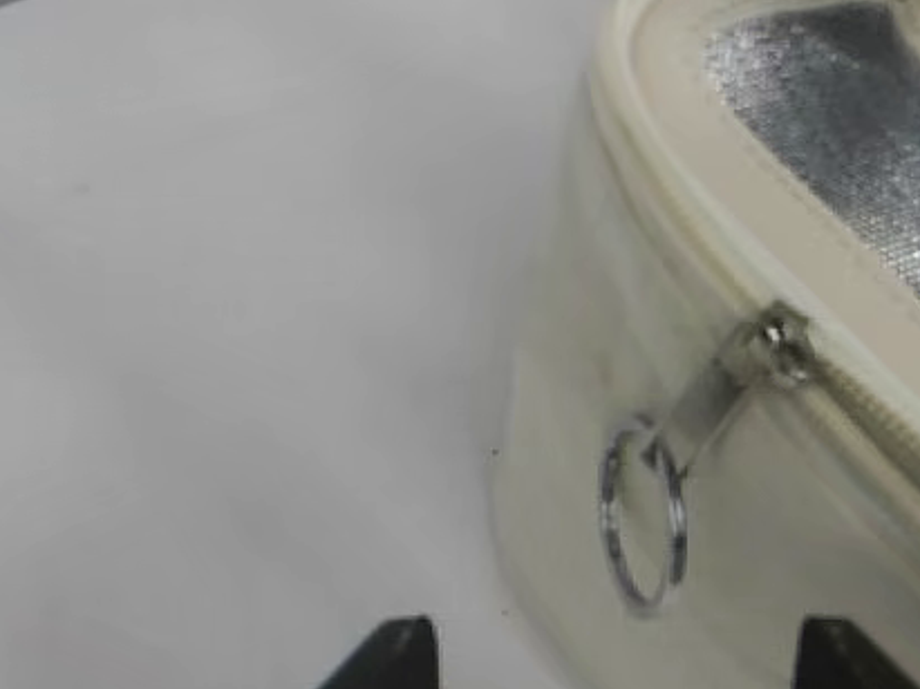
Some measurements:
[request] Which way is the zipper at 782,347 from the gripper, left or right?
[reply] right
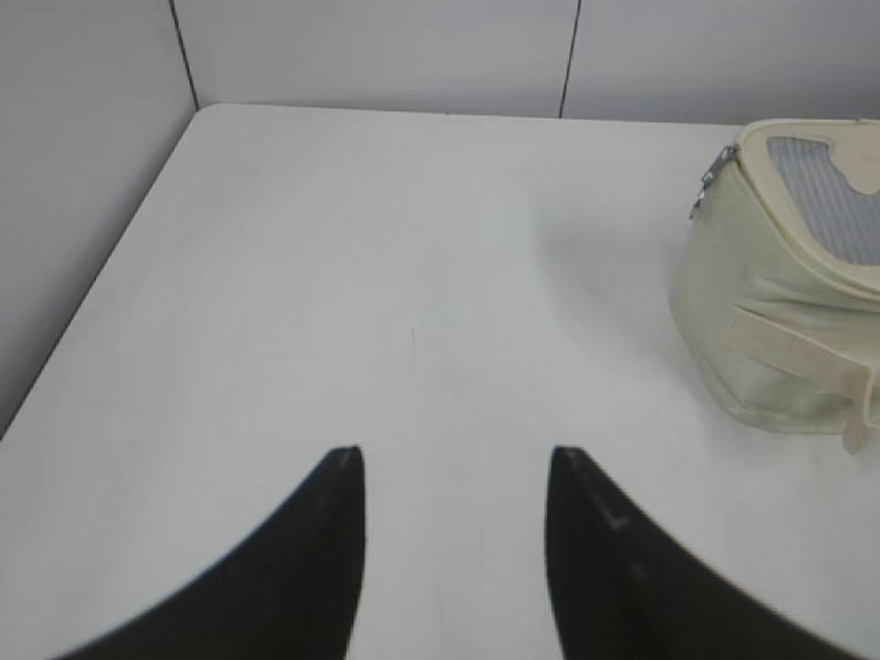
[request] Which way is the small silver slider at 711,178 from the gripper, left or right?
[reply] right
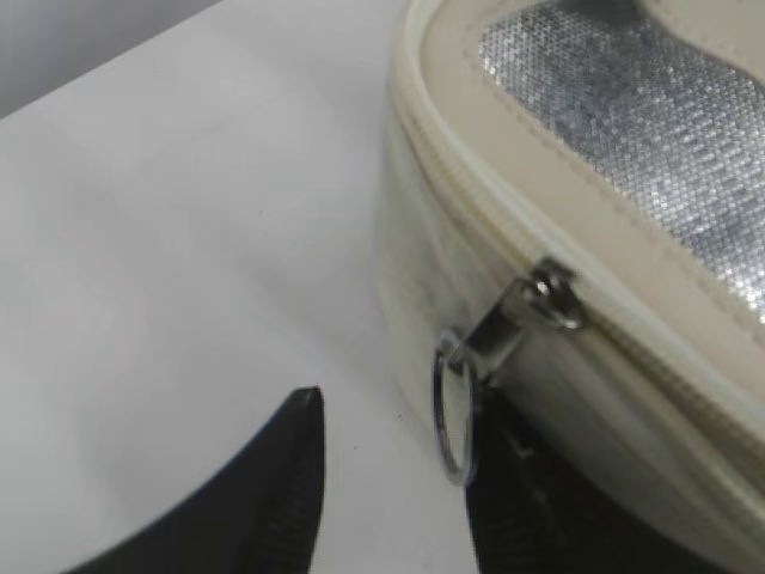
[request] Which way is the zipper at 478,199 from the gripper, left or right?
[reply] right
